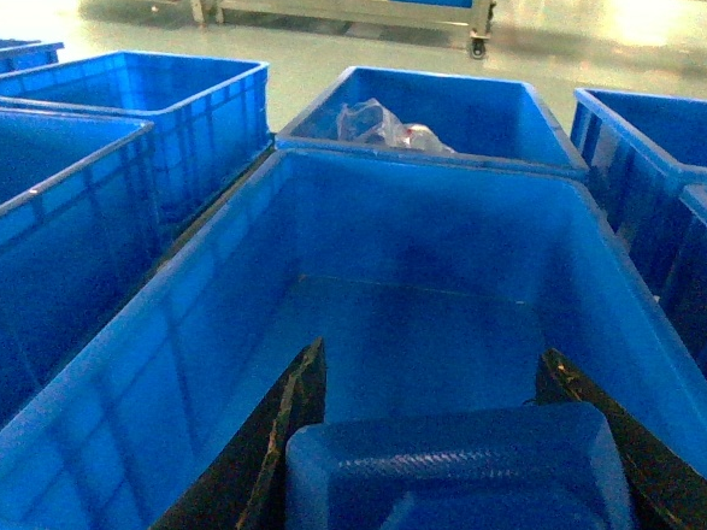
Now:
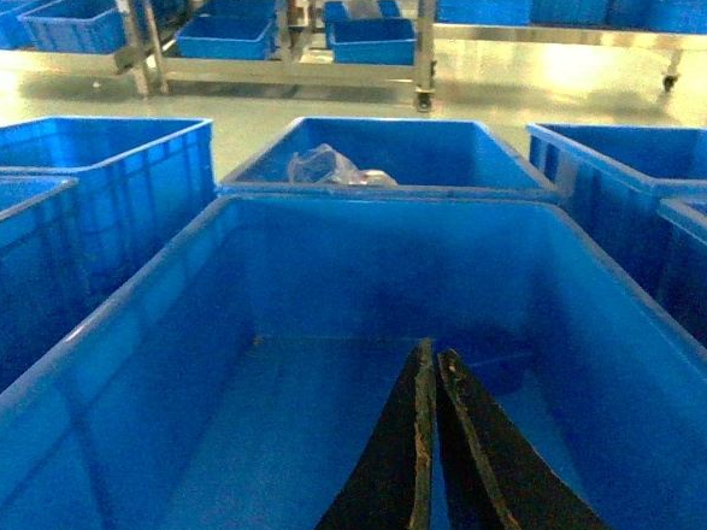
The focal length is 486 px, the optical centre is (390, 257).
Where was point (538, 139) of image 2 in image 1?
[584, 106]
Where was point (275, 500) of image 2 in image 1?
hidden
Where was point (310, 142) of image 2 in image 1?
[359, 94]
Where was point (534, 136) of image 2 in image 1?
[580, 103]
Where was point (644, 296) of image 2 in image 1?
[638, 279]
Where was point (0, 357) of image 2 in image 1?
[94, 273]
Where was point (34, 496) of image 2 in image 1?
[145, 382]
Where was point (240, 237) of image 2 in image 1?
[293, 188]
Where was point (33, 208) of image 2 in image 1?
[119, 150]
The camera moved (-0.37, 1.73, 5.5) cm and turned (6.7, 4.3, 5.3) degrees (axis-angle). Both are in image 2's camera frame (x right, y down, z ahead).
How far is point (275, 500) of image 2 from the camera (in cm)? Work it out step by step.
Same point in image 1: hidden, so can't triangulate
Depth by eye ≈ 34.4 cm
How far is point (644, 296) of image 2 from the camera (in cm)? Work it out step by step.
Same point in image 1: (638, 279)
Lens distortion: small
Without the rotation = (638, 279) rotated by (-6.7, -4.3, -5.3) degrees = (599, 314)
Shift in x = 599 − 644 = -45 px
Pixels from centre = 599 − 390 = 209 px
Depth = (focal length × move right − pixels from centre × move ahead) ÷ shift = (486 × (-0.37) − 209 × 5.5) ÷ (-45) = (-179.82 − 1149.5) ÷ (-45) = -1329.32 ÷ (-45) = 29.5 cm
